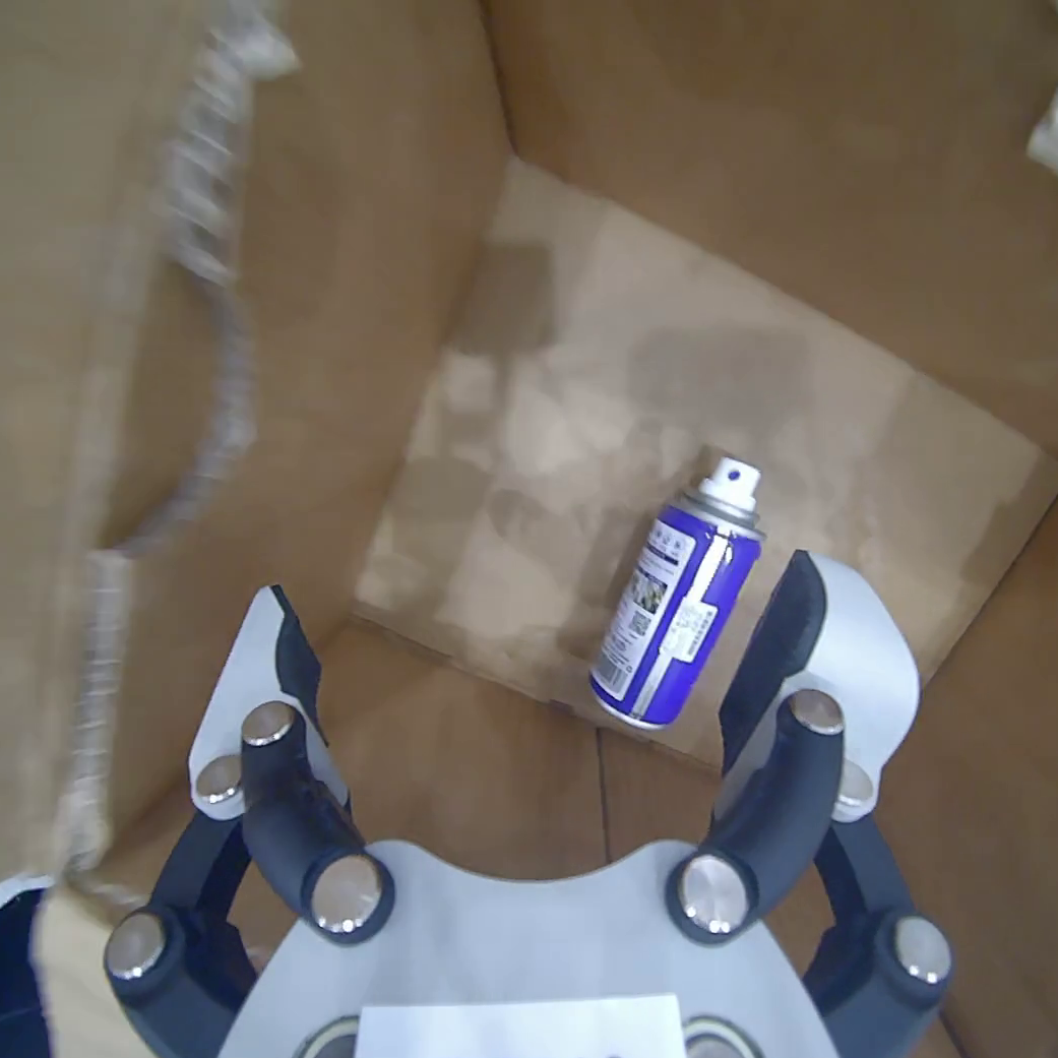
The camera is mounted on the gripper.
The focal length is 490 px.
Input: Work out how long the blue spray can located at 681,602 is.
Output: ~11.7 cm
Input: need width of the blue spray can located at 681,602
Output: ~4.2 cm
Input: So how far away from us is the blue spray can located at 681,602 in this picture?
Output: ~19.2 cm
